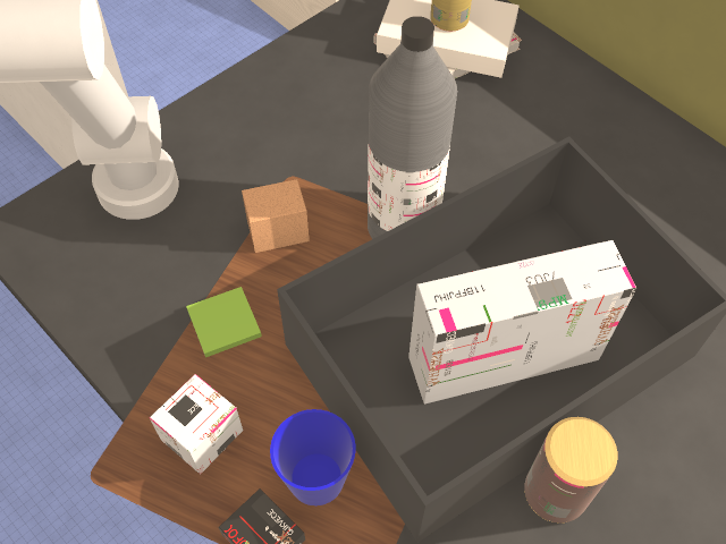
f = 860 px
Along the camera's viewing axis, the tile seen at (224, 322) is 38 inches out.
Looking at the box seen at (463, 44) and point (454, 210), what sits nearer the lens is point (454, 210).
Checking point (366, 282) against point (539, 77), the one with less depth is point (366, 282).
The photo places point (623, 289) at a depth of 32 inches.
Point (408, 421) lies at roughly 36 inches from the camera.
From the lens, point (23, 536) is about 66 inches away.
